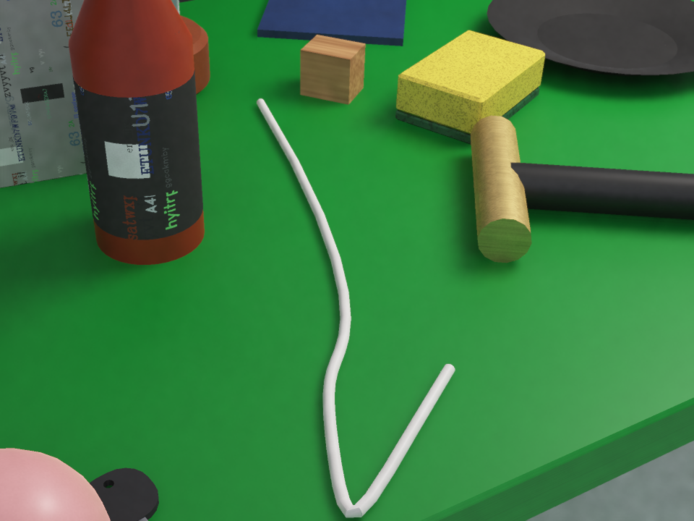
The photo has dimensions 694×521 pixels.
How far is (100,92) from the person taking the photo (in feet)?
1.40

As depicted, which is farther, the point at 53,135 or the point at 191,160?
the point at 53,135

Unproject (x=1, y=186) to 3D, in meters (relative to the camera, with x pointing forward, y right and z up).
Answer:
(0.530, -0.189, 0.041)

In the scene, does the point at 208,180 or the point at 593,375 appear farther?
the point at 208,180

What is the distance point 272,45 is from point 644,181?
12.00 inches

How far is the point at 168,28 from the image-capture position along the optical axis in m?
0.42

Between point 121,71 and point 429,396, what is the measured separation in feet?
0.63

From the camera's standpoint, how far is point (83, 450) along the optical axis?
1.239 ft

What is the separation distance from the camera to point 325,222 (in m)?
0.51

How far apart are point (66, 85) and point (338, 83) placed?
181mm

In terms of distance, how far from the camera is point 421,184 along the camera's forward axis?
549 millimetres

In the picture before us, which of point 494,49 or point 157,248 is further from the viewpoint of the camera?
point 494,49

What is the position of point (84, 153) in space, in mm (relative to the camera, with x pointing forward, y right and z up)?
(458, -124, 51)

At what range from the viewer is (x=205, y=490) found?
14.32 inches

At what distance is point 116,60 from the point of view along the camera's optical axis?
0.42 meters

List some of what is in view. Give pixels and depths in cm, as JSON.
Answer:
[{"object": "hammer", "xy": [557, 191], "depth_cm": 51.4}]

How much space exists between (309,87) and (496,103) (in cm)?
12.4

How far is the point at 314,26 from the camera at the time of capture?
0.72 meters
